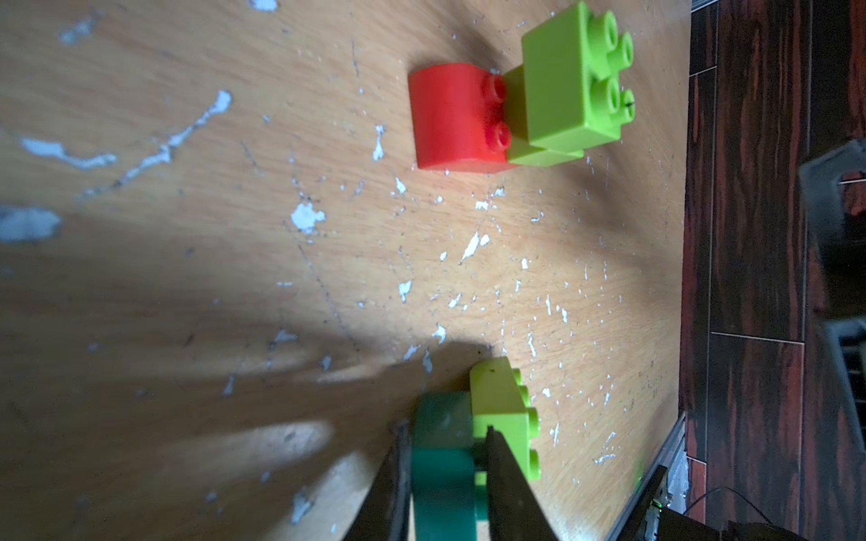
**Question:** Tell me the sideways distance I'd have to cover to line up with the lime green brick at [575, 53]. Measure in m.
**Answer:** Maybe 0.038 metres to the right.

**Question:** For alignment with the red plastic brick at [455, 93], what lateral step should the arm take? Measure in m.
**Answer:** Should be 0.004 metres to the right.

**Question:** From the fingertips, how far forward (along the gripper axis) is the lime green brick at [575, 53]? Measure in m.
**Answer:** Something like 0.043 metres.

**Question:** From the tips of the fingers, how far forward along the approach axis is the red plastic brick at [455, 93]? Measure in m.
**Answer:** Close to 0.061 metres.

